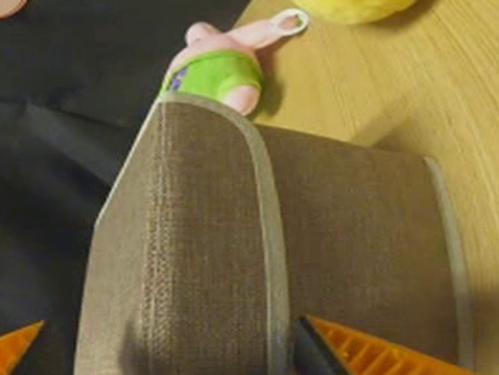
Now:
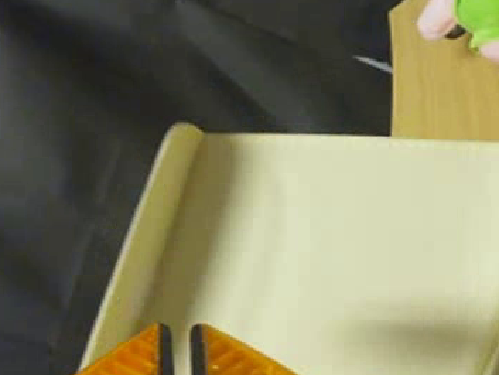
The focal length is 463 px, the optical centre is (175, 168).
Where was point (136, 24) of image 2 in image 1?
out of view
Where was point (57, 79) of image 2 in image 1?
out of view
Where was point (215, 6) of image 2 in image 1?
[59, 101]
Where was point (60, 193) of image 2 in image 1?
out of view
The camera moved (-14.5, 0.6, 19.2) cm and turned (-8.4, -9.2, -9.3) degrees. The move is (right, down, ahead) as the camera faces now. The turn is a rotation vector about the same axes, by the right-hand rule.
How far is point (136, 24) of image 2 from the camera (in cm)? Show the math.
Match in image 1: out of view, so can't triangulate
Depth: about 89.5 cm
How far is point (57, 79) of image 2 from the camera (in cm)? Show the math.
Match in image 1: out of view, so can't triangulate
Depth: about 81.3 cm
